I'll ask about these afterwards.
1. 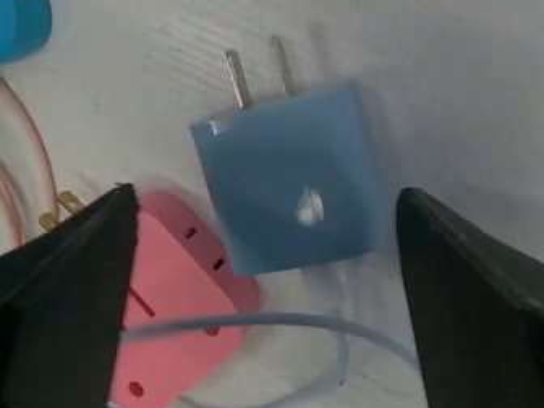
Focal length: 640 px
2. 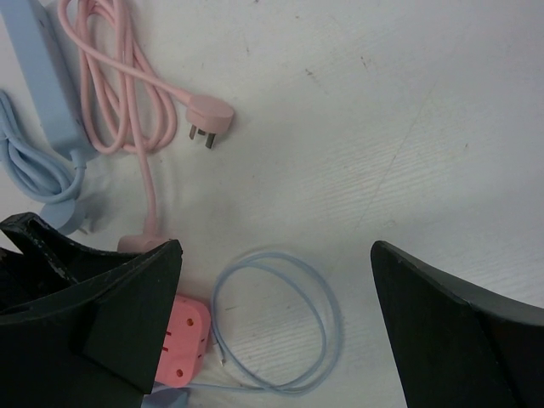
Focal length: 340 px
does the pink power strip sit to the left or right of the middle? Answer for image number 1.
left

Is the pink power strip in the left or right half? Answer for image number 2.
left

